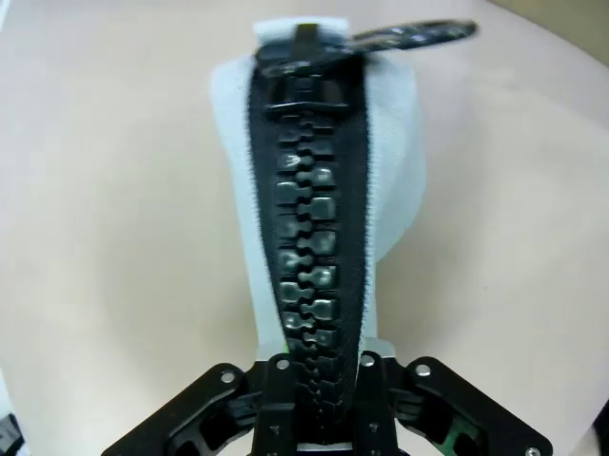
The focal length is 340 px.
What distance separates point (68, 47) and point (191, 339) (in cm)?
20.8

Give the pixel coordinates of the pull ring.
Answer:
(411,35)

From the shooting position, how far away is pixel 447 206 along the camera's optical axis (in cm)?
18.1

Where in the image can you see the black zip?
(309, 208)

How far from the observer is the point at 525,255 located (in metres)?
0.19

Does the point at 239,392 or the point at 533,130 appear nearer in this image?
the point at 239,392

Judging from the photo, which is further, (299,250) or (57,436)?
(57,436)

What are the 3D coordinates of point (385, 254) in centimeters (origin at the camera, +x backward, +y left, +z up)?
(-18.8, -4.5, -1.0)

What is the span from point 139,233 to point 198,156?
5.9 centimetres

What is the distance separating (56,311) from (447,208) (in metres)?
0.27

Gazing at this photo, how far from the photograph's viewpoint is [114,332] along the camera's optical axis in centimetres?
20.7

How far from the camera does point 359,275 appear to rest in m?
0.08

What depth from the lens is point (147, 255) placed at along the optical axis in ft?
0.63

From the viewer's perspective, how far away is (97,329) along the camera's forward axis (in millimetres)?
207

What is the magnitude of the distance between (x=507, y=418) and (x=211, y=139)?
0.18 m

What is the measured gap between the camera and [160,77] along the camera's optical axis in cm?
16.9

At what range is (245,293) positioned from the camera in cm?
19.6

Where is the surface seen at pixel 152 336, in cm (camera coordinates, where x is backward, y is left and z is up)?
(-20.6, 9.9, -6.6)

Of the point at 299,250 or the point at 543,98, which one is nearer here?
the point at 299,250
